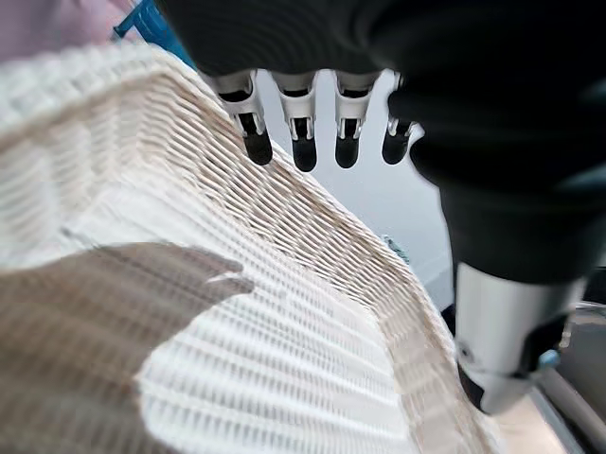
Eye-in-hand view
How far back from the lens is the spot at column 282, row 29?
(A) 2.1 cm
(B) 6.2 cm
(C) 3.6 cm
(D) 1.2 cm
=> B
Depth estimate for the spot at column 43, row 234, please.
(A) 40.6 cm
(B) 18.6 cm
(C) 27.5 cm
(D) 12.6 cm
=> D
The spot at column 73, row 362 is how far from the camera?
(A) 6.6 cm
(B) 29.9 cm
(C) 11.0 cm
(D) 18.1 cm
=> C
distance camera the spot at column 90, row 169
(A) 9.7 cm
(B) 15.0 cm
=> B
